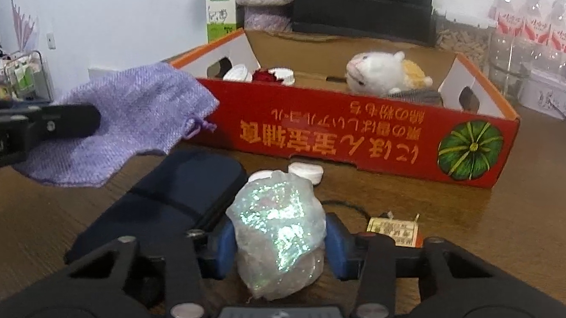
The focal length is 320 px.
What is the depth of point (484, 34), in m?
0.426
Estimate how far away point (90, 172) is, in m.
0.164
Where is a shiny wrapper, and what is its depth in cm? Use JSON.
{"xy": [277, 216], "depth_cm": 12.0}
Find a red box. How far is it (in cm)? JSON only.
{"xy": [458, 142], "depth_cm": 22.5}
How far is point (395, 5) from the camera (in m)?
0.473
